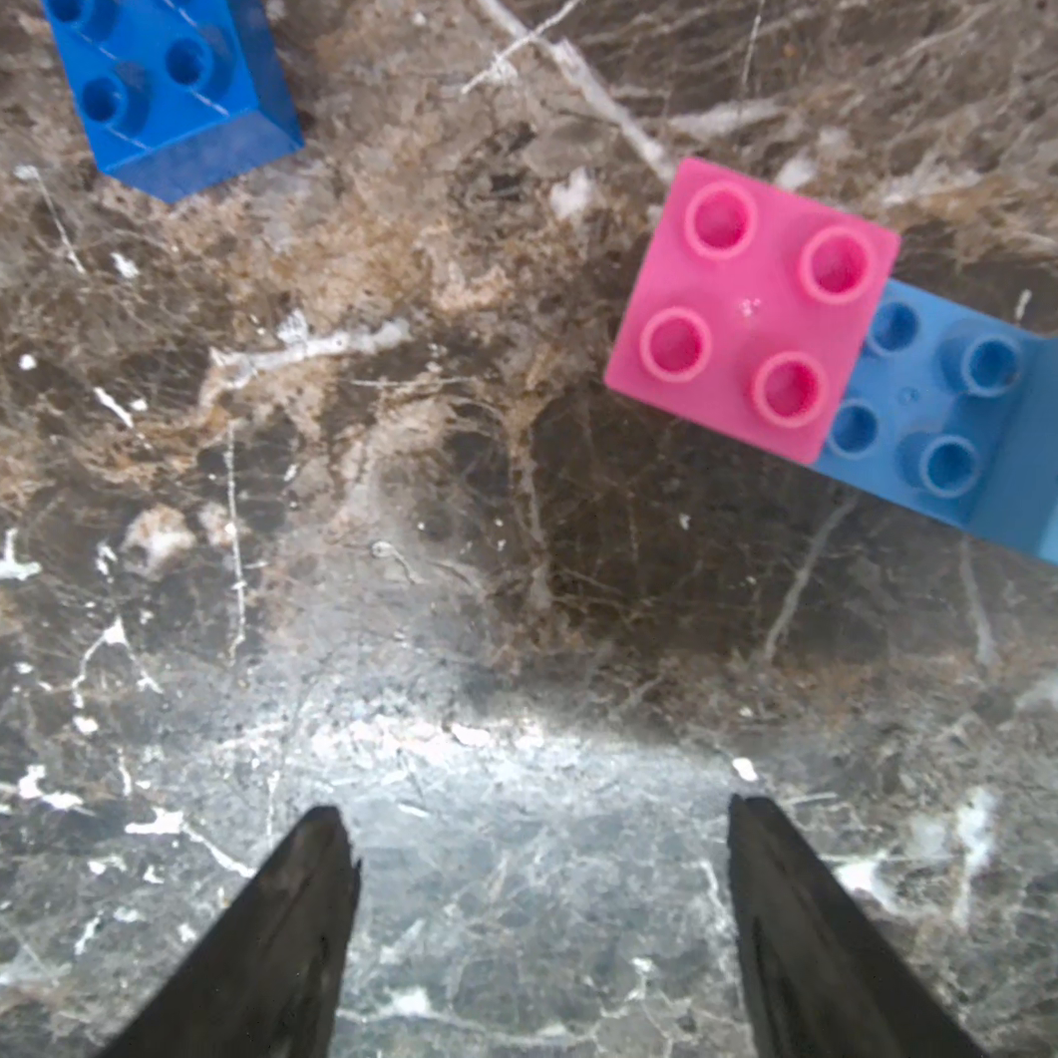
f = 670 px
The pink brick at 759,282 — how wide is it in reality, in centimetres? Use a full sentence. The estimated width of the pink brick at 759,282 is 3.2 cm.
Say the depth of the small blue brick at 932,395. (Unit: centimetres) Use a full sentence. Relative to the camera, the small blue brick at 932,395 sits at a depth of 11.1 cm.
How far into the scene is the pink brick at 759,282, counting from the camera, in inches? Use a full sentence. The distance from the camera to the pink brick at 759,282 is 3.6 in.
